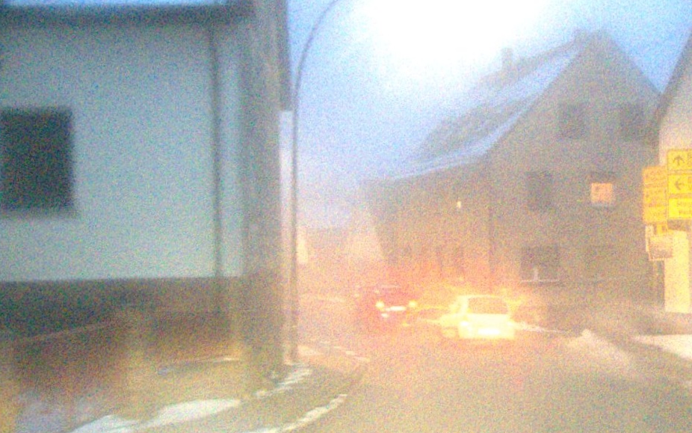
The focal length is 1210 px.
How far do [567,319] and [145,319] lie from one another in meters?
38.8

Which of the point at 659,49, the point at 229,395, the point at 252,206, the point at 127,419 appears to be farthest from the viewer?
the point at 659,49

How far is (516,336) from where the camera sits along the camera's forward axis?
105ft

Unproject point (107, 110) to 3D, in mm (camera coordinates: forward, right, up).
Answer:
(15639, -2978, 1261)

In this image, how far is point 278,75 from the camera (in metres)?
23.5

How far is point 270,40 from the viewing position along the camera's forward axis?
885 inches

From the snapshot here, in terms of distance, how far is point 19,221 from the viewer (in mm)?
15597

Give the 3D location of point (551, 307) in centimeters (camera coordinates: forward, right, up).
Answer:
(4986, 858, -363)

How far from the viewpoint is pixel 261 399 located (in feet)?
51.9

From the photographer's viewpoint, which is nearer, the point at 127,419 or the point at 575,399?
the point at 127,419

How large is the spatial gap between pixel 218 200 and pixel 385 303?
96.5 feet

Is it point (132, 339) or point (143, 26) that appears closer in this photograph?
point (132, 339)

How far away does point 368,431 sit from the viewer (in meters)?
13.0

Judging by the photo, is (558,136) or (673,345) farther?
(558,136)

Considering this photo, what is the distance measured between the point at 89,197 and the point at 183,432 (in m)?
4.07

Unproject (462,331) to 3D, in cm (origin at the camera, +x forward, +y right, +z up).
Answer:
(3225, 313, -295)

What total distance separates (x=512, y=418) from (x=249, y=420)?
3.22 m

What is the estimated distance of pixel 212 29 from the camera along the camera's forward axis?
50.9 ft

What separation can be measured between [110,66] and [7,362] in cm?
669

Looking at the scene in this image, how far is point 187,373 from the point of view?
14.1m

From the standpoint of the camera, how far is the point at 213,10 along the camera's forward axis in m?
15.0

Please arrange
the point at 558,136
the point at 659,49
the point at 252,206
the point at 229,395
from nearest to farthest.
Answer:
the point at 229,395 → the point at 252,206 → the point at 659,49 → the point at 558,136

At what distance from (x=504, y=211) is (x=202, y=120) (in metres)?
35.0
